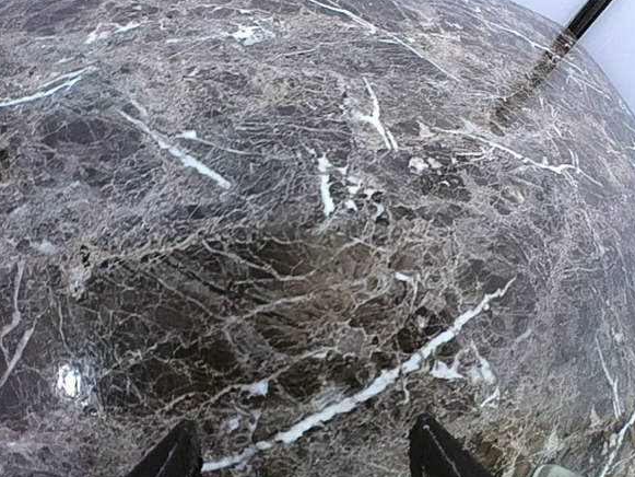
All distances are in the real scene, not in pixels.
### I'd like to know the distance between pixel (309, 251) and pixel (254, 108). Roughly is fine. Spell it out.
ten centimetres

### What is the depth value of pixel (121, 346)? Roughly is fine. Spell it out.
fourteen centimetres

### For the log: distance between pixel (61, 339) and pixel (401, 34)? Roughly is fine. Spell it out.
thirty-six centimetres

### What's the distance between pixel (121, 346) and pixel (343, 222)? Roughly is fine. Spell it out.
thirteen centimetres

### Which of pixel (87, 216) and pixel (401, 34) is at the front, depth-wise?
pixel (87, 216)

### Answer this for the image: pixel (61, 339) closer to the camera than pixel (309, 251)? (Y/N)
Y

